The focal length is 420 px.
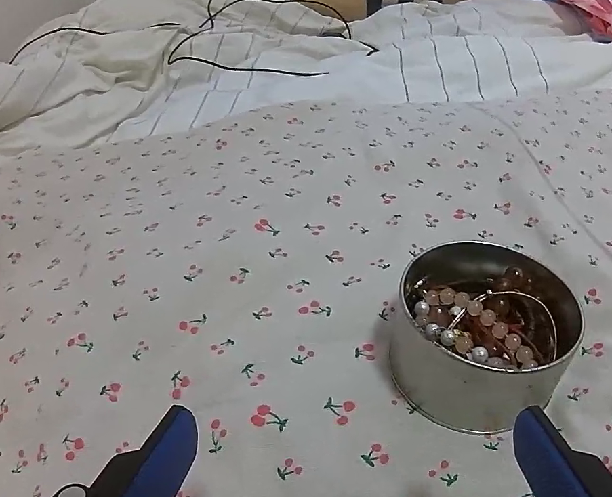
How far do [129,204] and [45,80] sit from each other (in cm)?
35.2

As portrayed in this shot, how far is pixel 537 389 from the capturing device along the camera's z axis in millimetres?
158

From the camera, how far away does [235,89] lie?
594 mm

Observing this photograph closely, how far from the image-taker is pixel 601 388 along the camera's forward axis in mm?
172

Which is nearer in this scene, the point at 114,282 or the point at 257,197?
the point at 114,282

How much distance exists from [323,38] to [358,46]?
2.65 inches

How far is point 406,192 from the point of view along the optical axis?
0.35 metres

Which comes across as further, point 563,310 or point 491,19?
point 491,19

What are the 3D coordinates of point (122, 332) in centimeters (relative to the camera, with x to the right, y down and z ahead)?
(-12.0, 5.1, 24.8)

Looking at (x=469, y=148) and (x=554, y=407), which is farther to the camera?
(x=469, y=148)

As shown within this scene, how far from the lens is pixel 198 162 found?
1.447 feet

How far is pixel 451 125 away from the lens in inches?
16.24

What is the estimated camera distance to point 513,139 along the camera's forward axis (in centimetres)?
37.4

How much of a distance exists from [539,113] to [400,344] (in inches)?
14.83

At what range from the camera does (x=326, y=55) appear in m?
0.66

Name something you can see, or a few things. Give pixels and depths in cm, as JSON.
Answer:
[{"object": "tin", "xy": [485, 338], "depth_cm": 18.5}]

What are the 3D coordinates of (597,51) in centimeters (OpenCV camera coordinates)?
(48.0, -36.0, 53.1)

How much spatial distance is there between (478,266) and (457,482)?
124 mm
